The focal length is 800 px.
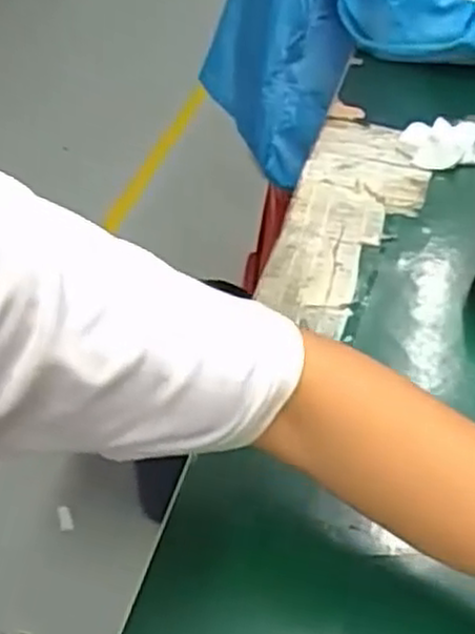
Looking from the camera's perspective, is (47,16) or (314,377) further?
(47,16)

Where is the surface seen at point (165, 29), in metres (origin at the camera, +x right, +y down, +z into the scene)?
(-0.142, -0.570, 1.672)

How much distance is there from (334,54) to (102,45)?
751 millimetres

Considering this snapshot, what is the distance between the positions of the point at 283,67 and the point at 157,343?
89.4cm

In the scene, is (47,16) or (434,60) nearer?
(434,60)

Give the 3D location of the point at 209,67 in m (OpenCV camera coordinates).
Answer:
(-0.044, -0.401, 1.345)

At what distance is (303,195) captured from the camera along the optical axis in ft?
2.45

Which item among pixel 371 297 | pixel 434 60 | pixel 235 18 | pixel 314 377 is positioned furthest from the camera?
pixel 235 18

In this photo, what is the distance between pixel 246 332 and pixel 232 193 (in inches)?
53.27

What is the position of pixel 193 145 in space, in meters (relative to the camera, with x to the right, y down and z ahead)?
(-0.087, -0.347, 1.681)

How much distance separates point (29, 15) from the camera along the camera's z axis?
178.2 cm

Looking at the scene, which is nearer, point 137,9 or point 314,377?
point 314,377

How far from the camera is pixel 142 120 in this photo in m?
1.82

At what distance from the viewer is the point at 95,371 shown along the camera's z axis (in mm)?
328

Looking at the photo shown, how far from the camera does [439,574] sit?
453mm

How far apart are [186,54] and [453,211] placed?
105.2cm

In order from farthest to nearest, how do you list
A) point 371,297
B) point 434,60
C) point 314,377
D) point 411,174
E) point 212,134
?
point 212,134 → point 434,60 → point 411,174 → point 371,297 → point 314,377

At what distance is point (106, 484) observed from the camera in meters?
1.36

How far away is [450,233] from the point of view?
27.74 inches

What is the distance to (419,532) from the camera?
0.39 m

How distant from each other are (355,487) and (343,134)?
521 mm

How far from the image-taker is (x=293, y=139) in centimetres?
120.4

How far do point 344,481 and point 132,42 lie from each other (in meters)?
1.49
